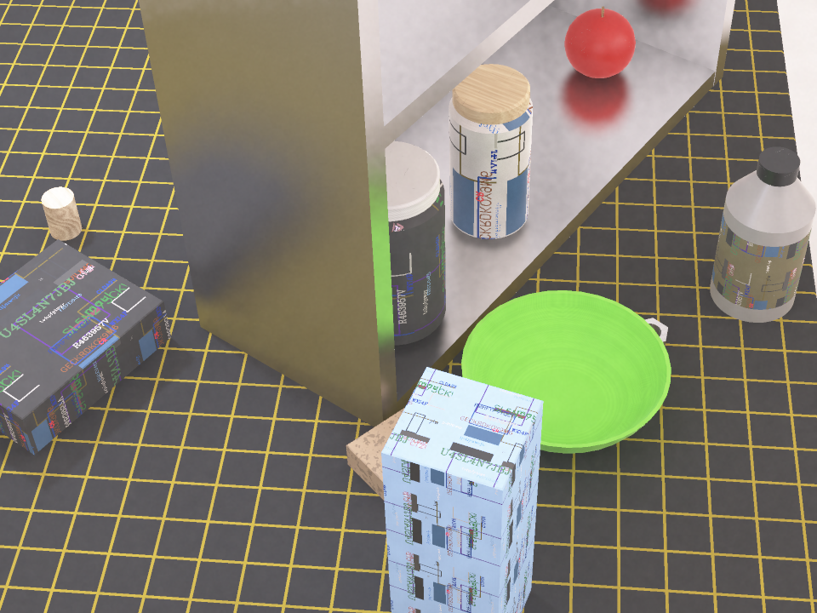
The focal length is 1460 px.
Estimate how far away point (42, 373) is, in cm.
108.3
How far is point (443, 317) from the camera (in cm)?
113.7
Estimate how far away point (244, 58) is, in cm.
91.1
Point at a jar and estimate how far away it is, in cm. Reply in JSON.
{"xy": [490, 151], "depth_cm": 112.9}
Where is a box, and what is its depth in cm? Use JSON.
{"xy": [461, 497], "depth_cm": 82.5}
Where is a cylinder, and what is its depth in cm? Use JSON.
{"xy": [61, 214], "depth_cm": 122.1}
